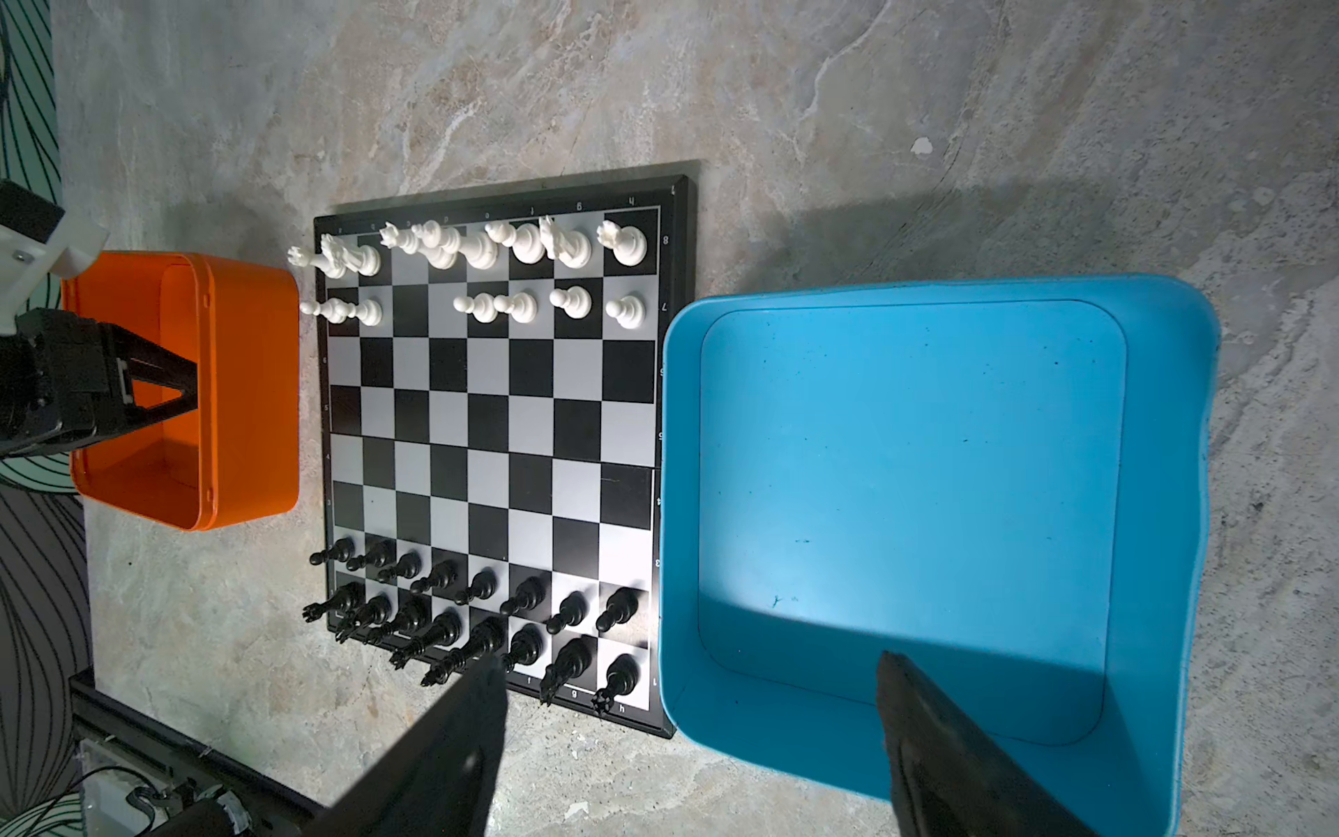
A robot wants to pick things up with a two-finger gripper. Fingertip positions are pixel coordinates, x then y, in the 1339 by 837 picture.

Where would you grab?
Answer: [[543, 301], [612, 302]]

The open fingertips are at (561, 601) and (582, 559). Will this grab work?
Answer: No

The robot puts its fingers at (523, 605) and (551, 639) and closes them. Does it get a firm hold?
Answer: No

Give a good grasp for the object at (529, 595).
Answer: [[514, 619], [540, 573]]

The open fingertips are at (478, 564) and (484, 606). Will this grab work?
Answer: Yes

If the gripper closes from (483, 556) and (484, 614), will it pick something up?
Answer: Yes

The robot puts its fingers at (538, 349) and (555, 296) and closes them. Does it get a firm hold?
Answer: No

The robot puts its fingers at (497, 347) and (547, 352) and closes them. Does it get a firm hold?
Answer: No

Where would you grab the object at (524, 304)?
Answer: [[513, 333], [532, 282]]

